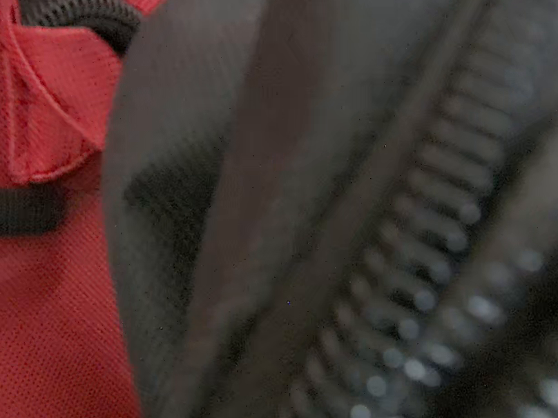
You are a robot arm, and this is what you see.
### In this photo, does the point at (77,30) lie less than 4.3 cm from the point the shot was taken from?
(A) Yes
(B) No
B

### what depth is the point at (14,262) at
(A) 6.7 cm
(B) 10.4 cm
B

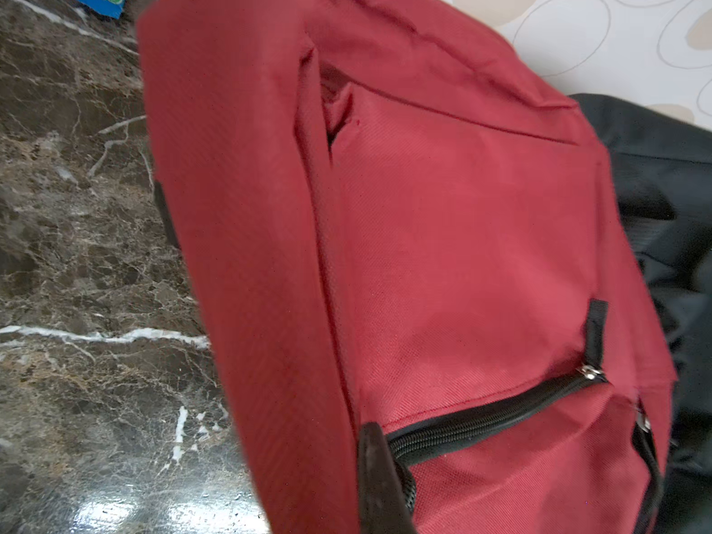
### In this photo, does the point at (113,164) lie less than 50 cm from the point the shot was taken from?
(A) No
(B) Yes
B

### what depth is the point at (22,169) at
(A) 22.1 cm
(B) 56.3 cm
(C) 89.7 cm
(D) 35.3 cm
A

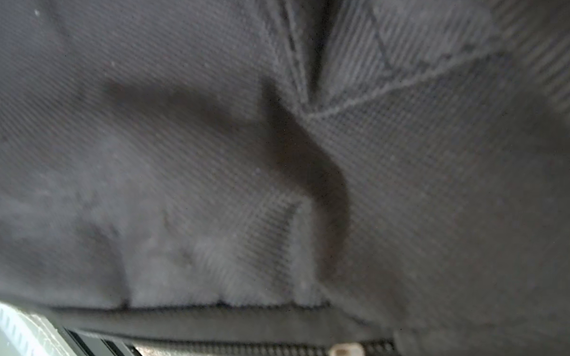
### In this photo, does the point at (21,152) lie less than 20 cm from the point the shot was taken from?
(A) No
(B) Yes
B

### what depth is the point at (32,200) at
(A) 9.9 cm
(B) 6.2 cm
A

